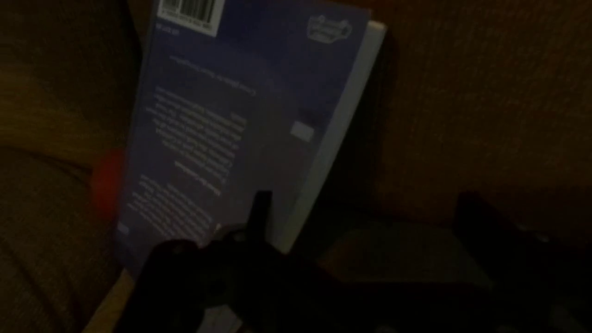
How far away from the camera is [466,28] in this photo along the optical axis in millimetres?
179

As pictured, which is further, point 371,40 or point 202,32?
point 202,32

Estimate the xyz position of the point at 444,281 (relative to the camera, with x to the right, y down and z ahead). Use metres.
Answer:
(0.094, 0.073, 0.214)

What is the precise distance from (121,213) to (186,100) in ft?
0.39

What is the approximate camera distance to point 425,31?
0.614ft

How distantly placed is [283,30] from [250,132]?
0.06 m

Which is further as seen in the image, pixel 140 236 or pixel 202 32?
pixel 140 236

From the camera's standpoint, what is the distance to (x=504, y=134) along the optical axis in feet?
0.66

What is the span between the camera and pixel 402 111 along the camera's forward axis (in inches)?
8.44

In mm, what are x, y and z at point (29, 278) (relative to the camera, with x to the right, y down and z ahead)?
(-227, 95, 291)

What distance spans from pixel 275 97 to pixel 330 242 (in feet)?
0.37

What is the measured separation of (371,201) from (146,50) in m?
0.20

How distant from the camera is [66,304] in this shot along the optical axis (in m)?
0.30

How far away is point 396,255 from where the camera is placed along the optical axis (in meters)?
0.23

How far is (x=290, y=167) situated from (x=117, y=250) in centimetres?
18.8

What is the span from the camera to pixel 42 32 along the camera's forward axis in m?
0.29

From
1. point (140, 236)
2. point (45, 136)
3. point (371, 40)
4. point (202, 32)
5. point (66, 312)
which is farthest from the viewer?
point (45, 136)

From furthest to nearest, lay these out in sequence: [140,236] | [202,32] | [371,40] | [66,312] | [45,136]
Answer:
[45,136] → [66,312] → [140,236] → [202,32] → [371,40]

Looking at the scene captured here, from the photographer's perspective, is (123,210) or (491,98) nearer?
(491,98)

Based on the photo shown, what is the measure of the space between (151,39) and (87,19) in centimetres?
7.8

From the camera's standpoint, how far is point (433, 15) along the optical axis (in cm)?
18.2

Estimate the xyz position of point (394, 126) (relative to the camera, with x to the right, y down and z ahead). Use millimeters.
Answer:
(64, -26, 221)

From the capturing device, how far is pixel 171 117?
9.35 inches
